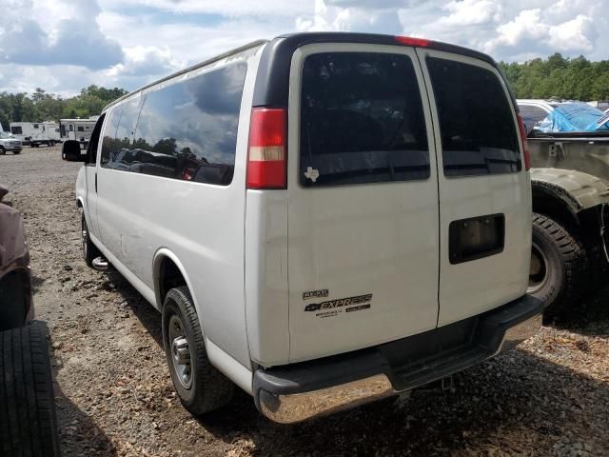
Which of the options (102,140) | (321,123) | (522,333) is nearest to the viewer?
(321,123)

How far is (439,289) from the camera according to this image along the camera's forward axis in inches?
102

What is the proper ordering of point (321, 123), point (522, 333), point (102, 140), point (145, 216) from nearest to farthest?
point (321, 123)
point (522, 333)
point (145, 216)
point (102, 140)

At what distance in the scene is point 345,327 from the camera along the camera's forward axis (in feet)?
7.68

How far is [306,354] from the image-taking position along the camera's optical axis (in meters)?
2.29

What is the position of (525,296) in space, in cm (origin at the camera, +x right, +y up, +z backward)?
(138, -42, -313)

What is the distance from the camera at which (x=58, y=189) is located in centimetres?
1494

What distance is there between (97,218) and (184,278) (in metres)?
2.60

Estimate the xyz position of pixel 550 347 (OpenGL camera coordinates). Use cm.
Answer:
(198, -96, -406)

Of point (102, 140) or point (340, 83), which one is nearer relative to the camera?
point (340, 83)

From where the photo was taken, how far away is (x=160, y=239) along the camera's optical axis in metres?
3.22

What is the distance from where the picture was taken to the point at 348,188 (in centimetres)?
226

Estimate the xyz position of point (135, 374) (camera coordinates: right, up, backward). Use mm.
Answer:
(-1272, -1100, -3789)

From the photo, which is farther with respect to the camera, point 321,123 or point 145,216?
point 145,216

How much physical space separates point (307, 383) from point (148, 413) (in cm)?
159

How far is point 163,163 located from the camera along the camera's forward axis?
10.6 feet

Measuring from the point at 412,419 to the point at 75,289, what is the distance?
428cm

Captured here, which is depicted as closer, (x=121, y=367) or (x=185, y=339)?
(x=185, y=339)

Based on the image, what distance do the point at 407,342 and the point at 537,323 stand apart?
0.92m

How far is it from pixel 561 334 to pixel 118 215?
3.93m

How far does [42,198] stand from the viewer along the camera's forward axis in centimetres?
1331

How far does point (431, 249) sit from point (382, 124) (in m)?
0.67

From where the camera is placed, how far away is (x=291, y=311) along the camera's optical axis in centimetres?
221
